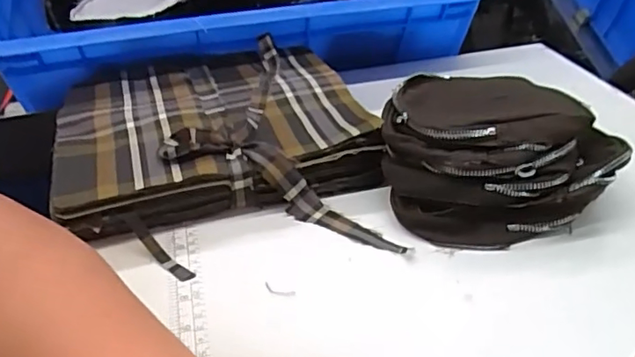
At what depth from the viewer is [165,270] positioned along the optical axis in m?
0.376

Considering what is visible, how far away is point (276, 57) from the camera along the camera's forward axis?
0.557 meters

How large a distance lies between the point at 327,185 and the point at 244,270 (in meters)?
0.100

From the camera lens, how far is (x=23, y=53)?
0.525 metres

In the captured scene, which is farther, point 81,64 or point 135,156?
point 81,64

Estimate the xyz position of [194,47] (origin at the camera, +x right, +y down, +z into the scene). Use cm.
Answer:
(-12.3, -13.1, 56.1)

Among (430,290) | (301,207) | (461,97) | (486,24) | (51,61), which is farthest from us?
(486,24)

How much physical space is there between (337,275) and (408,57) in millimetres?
371

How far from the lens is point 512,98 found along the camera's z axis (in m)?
0.449

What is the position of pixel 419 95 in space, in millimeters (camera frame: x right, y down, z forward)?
(85, -70, 470)

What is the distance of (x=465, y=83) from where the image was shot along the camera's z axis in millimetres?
487

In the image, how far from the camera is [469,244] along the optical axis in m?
0.382

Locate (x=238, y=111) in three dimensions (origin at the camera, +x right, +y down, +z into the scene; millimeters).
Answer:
(-66, -57, 472)

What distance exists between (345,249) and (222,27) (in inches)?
11.19

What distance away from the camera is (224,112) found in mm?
472

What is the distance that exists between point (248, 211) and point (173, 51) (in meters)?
0.225

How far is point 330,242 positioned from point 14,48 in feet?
1.169

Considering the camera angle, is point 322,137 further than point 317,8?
No

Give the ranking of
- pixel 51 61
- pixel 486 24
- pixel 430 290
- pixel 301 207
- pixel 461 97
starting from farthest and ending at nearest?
1. pixel 486 24
2. pixel 51 61
3. pixel 461 97
4. pixel 301 207
5. pixel 430 290

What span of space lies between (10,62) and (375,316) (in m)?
0.423

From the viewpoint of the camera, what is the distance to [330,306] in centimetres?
35.1

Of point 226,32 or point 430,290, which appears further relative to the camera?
point 226,32

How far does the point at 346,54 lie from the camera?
2.151 ft
